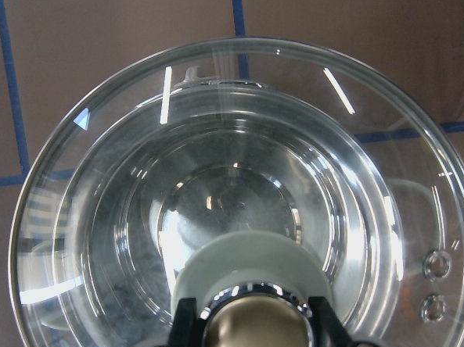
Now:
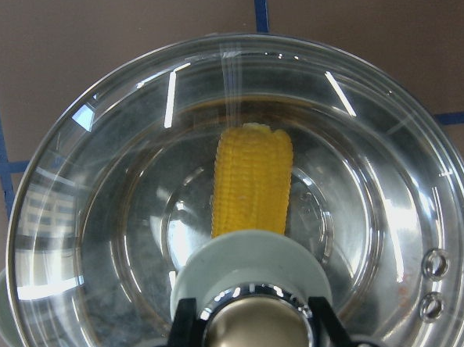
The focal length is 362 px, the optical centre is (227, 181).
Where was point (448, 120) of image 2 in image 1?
[404, 132]
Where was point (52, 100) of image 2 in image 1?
hidden
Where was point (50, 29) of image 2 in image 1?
[68, 62]
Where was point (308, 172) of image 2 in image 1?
[280, 176]
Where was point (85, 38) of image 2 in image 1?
[96, 70]
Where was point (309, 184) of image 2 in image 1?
[281, 186]
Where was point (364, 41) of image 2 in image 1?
hidden
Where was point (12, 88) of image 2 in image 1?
[36, 111]
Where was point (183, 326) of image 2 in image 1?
on the gripper
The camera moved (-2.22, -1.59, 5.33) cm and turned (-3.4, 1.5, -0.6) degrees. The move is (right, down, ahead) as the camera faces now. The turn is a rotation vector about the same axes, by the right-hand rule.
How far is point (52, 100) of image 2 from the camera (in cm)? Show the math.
Same point in image 1: hidden, so can't triangulate
Depth by eye ≈ 31.2 cm
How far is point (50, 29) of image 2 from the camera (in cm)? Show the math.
Same point in image 1: (68, 62)
Lens distortion: small
With the camera's turn undone = (68, 62) rotated by (3.4, -1.5, 0.6) degrees = (54, 34)
Parallax in y = 34 − 29 = 5 px, too small to triangulate
Depth by eye ≈ 30.3 cm
